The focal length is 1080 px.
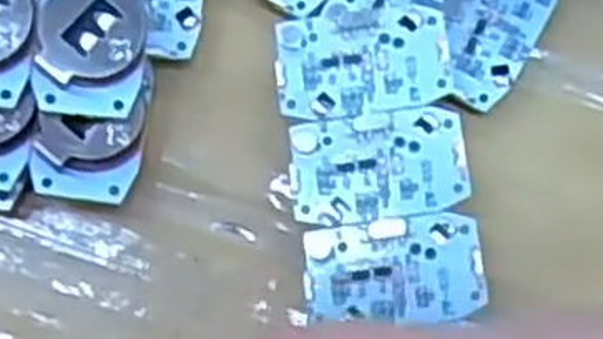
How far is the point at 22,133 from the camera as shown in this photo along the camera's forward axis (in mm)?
183

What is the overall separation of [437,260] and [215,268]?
0.039m

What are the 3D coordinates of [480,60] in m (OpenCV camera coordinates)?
(0.031, -0.019, 0.187)

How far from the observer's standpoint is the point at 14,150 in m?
0.184

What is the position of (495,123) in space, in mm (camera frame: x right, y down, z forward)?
(34, -8, 188)

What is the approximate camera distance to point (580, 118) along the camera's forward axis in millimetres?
190

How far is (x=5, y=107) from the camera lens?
0.182 meters

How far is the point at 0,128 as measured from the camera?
18.3cm

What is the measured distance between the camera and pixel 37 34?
0.181 m

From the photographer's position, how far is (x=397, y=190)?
7.08 inches

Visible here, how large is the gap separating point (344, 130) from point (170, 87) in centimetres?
3.4

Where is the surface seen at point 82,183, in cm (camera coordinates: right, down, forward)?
(-3.7, 0.2, 18.3)

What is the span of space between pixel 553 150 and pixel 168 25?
0.233 feet

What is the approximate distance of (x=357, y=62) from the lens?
0.184m

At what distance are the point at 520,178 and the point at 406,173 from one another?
22 mm

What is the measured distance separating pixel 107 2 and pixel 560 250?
3.43 inches

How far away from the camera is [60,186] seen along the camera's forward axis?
0.184m

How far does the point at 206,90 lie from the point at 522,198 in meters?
0.059
